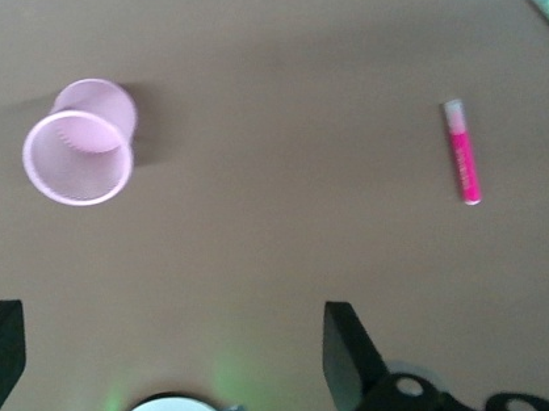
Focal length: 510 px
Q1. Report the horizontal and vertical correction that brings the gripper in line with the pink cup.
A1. left: 0.116 m and up: 0.008 m

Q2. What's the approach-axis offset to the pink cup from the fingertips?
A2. approx. 0.347 m

